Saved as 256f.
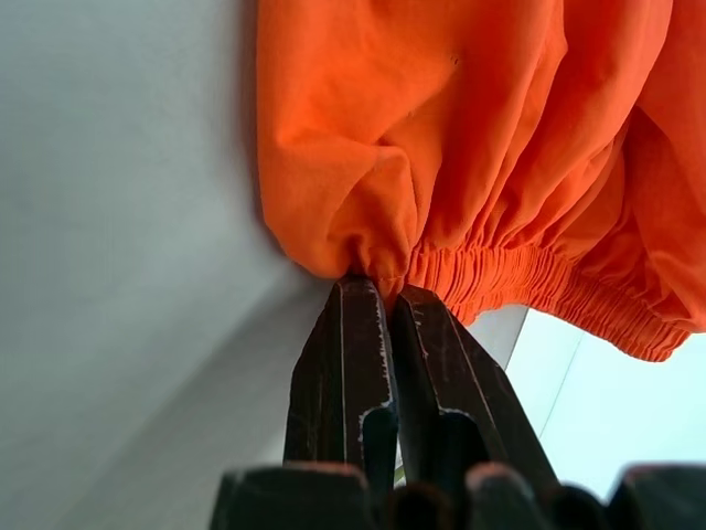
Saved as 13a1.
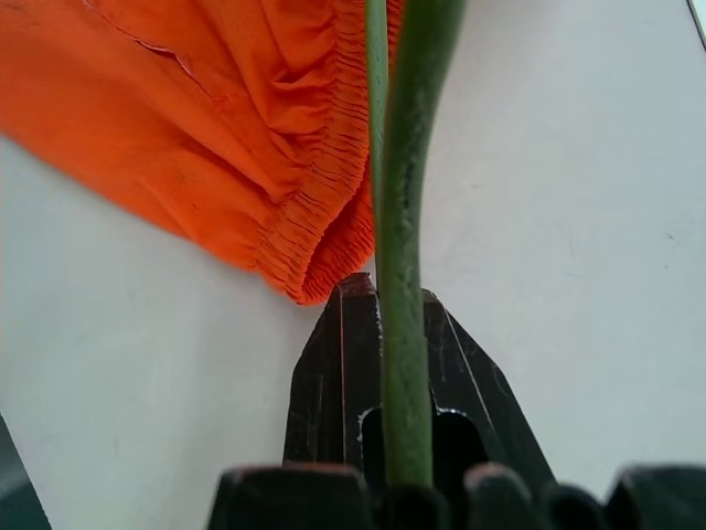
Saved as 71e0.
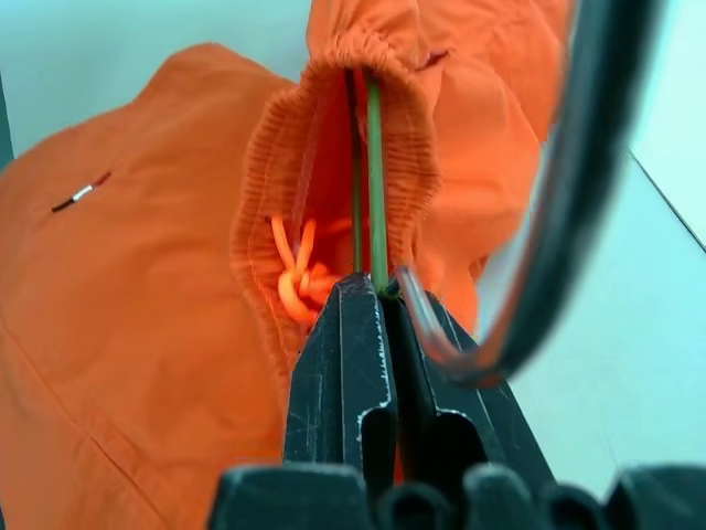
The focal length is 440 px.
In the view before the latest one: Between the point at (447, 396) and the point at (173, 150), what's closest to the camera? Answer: the point at (447, 396)
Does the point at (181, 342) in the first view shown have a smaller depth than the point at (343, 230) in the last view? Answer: yes
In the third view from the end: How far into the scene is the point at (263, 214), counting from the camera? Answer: approx. 7.9 centimeters
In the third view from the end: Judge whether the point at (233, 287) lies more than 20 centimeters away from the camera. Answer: no
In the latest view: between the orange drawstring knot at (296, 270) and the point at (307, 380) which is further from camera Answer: the orange drawstring knot at (296, 270)
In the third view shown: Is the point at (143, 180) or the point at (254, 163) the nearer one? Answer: the point at (254, 163)
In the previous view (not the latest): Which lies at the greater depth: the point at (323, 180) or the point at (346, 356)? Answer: the point at (323, 180)
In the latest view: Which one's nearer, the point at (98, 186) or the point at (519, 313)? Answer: the point at (519, 313)
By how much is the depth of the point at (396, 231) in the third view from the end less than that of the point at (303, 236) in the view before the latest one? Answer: 3.5 centimeters
